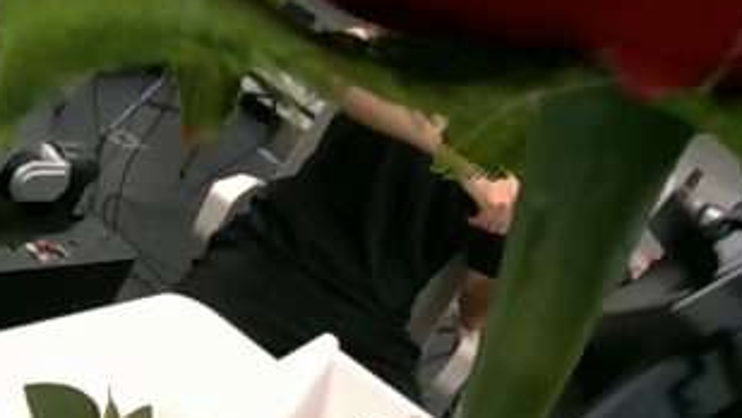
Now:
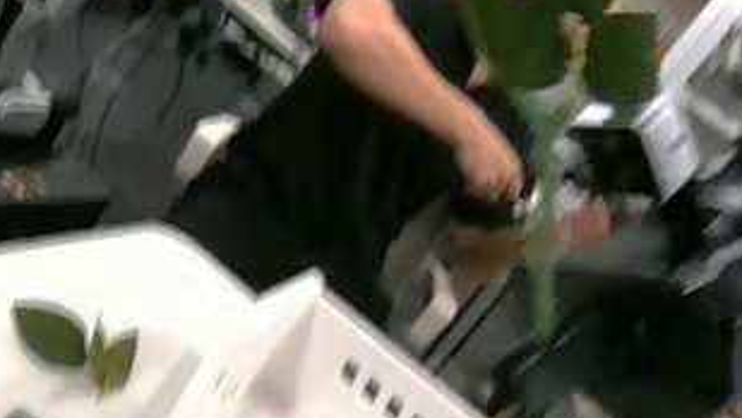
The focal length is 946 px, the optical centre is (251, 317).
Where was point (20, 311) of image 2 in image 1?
[31, 393]
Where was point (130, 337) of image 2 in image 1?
[144, 412]
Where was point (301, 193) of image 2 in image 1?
[320, 245]
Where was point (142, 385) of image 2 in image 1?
out of view
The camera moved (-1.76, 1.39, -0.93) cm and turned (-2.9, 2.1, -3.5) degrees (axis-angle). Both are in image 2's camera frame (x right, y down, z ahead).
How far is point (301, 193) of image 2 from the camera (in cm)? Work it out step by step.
Match in image 1: (320, 245)
Lens distortion: small
Without the rotation = (320, 245) rotated by (2.9, -2.1, 3.5) degrees = (291, 200)
Parallax in x = 291 - 301 = -10 px
Pixels from centre = 291 - 251 = 40 px
Depth = (focal length · move right - pixels from centre · move ahead) / parallax = (946 · (-1.76) - 40 · (-0.93)) / (-10) = (-1664.96 - (-37.2)) / (-10) = -1627.76 / (-10) = 162.8 cm
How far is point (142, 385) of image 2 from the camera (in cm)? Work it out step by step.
Match in image 1: out of view, so can't triangulate
Depth ≈ 76.4 cm
